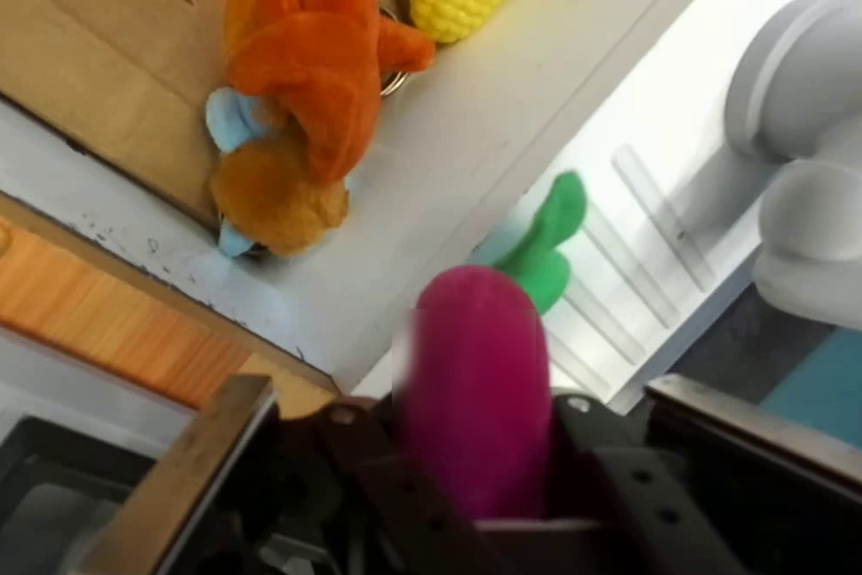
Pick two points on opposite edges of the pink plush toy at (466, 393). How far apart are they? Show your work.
Actual span ~ 3.0 cm
Edge pixels: (401, 393), (550, 393)
Span in pixels = 550 - 401 = 149 px
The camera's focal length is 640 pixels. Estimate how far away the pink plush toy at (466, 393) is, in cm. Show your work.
Distance from the camera = focal length * actual span / span in pixels = 640 * 3.0 / 149 = 12.9 cm
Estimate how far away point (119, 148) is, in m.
0.206
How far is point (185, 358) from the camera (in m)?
0.158
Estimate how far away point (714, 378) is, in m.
0.244
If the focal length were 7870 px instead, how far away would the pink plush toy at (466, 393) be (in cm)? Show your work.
Distance from the camera = focal length * actual span / span in pixels = 7870 * 3.0 / 149 = 158.5 cm
